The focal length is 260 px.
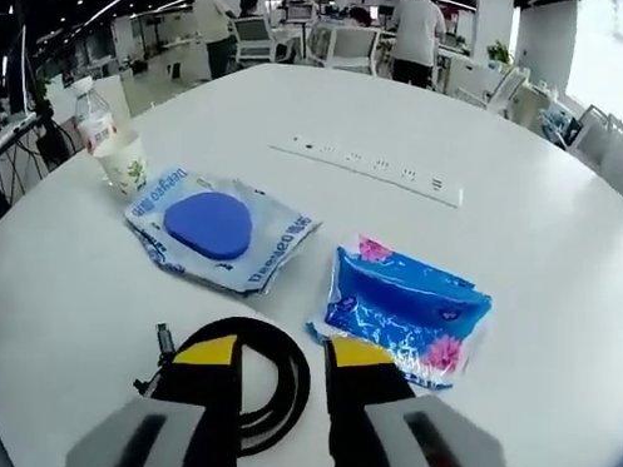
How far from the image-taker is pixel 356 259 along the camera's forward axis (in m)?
0.20

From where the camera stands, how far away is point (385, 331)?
0.19 meters

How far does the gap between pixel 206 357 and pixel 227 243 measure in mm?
164

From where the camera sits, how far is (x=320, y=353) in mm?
184

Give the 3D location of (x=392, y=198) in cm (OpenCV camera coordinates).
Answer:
(9.9, -4.2, 30.9)

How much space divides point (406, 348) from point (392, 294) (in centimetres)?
4.5

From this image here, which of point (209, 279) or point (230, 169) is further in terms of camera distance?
point (230, 169)

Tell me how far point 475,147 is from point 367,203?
0.33 metres

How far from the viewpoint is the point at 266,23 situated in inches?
77.71

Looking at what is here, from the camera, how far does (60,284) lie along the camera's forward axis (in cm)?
19.7

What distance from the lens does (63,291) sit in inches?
7.58

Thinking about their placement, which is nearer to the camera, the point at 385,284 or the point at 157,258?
the point at 385,284

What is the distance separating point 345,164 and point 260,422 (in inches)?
12.50

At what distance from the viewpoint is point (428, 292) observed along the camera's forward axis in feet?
0.58

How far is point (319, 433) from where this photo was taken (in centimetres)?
14.1

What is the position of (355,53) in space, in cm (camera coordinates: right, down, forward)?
(38.7, -141.2, 172.5)

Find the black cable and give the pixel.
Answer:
(283, 376)
